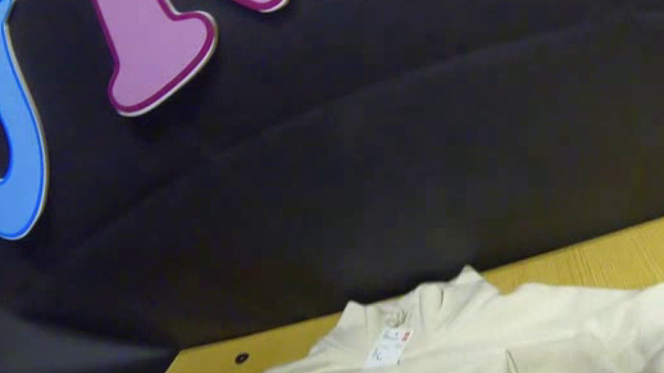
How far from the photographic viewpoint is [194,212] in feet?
1.322

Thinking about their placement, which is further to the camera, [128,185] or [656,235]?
[128,185]

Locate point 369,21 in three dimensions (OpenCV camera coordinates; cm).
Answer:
(1.7, -12.9, 26.4)

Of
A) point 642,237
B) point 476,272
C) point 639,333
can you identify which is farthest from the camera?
point 476,272

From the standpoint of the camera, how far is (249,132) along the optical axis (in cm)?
33.5

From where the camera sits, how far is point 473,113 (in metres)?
0.290

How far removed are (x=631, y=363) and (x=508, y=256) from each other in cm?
19.1

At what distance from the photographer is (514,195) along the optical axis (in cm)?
32.6

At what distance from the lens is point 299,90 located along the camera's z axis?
0.305m

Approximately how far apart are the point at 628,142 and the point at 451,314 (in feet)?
0.787

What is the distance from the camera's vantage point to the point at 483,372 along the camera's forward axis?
259 millimetres

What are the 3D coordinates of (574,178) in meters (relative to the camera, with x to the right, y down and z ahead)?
(0.201, -0.013, 0.302)

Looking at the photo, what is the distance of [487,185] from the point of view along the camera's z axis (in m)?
0.325

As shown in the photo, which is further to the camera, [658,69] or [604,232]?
[604,232]

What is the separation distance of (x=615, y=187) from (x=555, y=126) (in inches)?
3.73

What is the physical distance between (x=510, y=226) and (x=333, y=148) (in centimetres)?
17.9

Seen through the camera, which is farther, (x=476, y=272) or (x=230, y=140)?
(x=476, y=272)

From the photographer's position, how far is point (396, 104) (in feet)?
0.979

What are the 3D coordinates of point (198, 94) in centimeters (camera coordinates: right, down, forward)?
(-11.3, -8.6, 31.7)

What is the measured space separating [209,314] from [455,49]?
1.575 feet

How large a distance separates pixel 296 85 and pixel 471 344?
0.272 metres

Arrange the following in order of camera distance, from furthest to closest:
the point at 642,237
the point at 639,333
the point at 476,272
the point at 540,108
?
the point at 476,272
the point at 642,237
the point at 540,108
the point at 639,333

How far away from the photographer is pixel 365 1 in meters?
0.256
